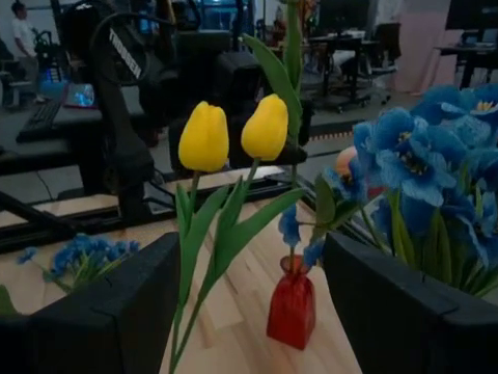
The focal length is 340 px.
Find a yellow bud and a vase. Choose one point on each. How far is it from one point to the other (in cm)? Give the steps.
Yellow bud: pixel (203, 140), depth ≈ 21.6 cm
Vase: pixel (291, 322), depth ≈ 40.3 cm
Offset in the image plane ≈ 21.3 cm
Depth offset = 40.3 − 21.6 = 18.7 cm
Distance = √(offset in the image plane² + depth offset²) = √(21.3² + 18.7²) = 28.3 cm
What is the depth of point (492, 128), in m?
0.128
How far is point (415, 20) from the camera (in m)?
4.467
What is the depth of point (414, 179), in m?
0.132
